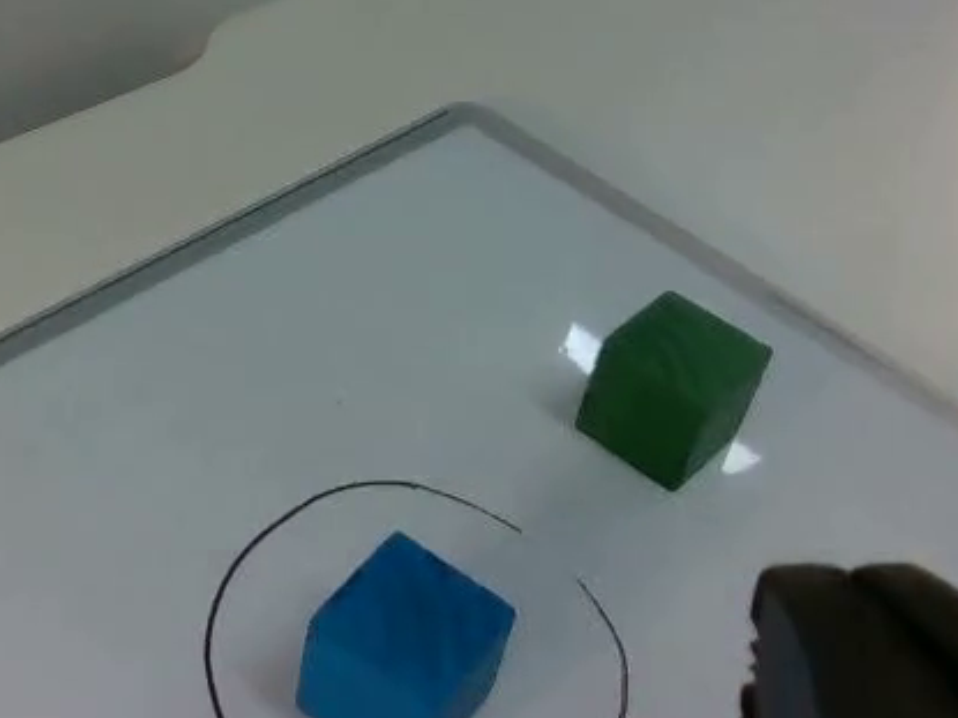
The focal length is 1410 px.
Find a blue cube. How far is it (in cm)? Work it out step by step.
Location: (402, 656)
Opposite edges: (329, 600), (474, 710)
Apparent span = √((474 - 329)² + (710 - 600)²) = 182 px
Real span ≈ 6.1 cm
Depth = focal length × real span / apparent span = 1410 × 6.1 / 182 = 47.3 cm
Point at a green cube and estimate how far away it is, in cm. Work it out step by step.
Location: (675, 382)
Opposite edges: (626, 461), (712, 316)
Apparent span = √((712 - 626)² + (461 - 316)²) = 169 px
Real span ≈ 6.8 cm
Depth = focal length × real span / apparent span = 1410 × 6.8 / 169 = 56.7 cm
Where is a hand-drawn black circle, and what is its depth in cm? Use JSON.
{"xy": [356, 485], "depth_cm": 55.9}
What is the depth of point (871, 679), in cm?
9.6
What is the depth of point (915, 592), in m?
0.110
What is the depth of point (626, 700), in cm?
49.8
